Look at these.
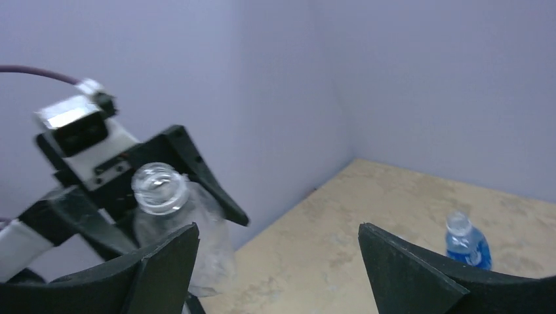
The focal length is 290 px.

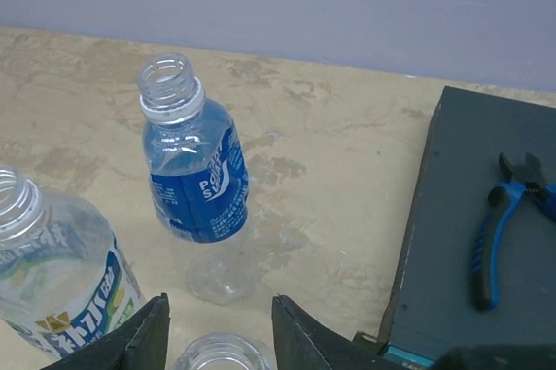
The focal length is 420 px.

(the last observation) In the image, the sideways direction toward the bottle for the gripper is left.
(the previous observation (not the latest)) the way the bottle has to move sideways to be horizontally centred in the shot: left.
